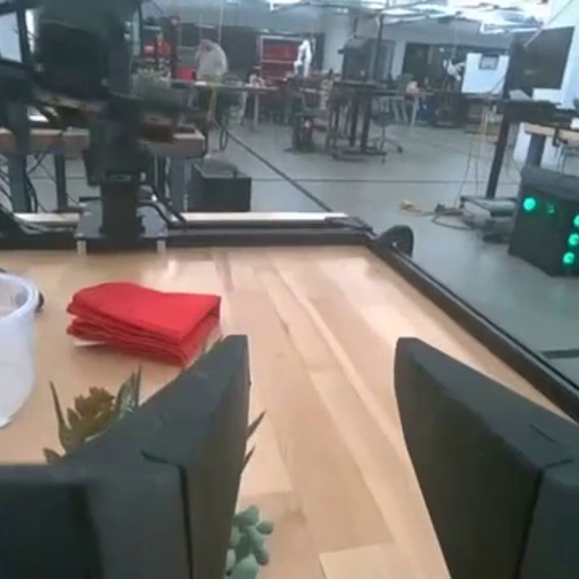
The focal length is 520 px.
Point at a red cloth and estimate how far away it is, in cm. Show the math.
Location: (155, 324)
Edges: (67, 310), (209, 331)
Size in pixels = sqrt((209 - 67)**2 + (331 - 310)**2) = 144 px
Physical size ~ 13.4 cm
Distance = focal length * physical size / size in pixels = 520 * 13.4 / 144 = 48.4 cm
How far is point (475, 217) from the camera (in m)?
4.177
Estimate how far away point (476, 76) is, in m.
4.394
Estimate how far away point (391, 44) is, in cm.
449.9
